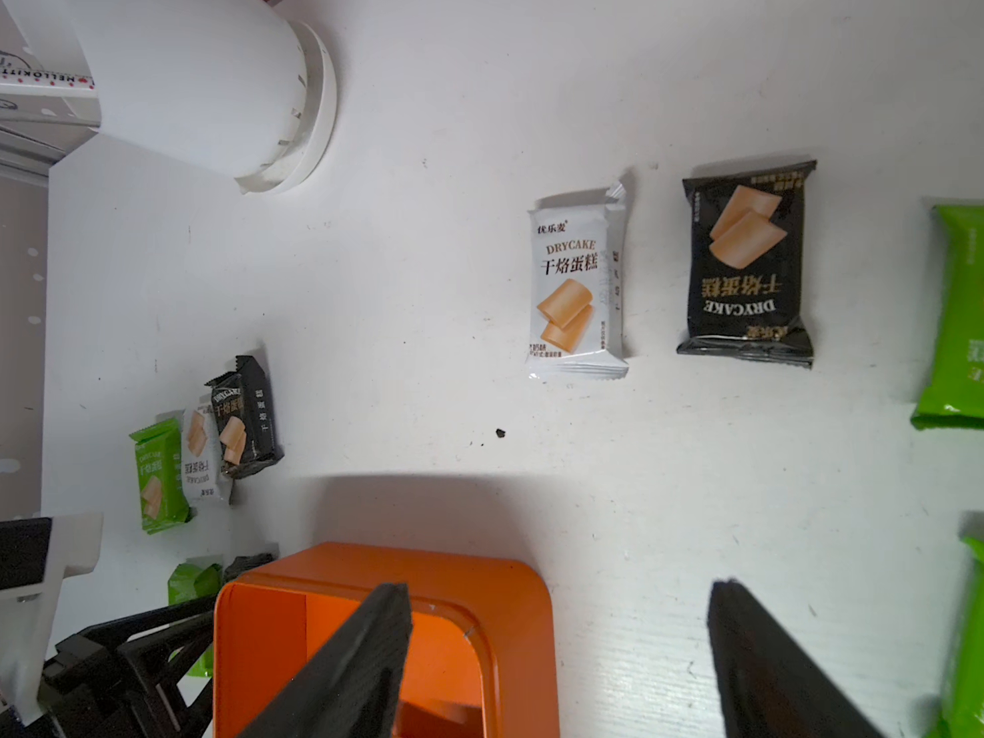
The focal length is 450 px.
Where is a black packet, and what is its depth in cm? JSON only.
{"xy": [746, 301], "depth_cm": 18.6}
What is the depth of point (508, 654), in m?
0.189
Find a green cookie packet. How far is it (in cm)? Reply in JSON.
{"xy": [163, 507], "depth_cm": 35.7}
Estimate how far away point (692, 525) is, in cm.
20.3
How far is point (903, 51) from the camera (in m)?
0.180
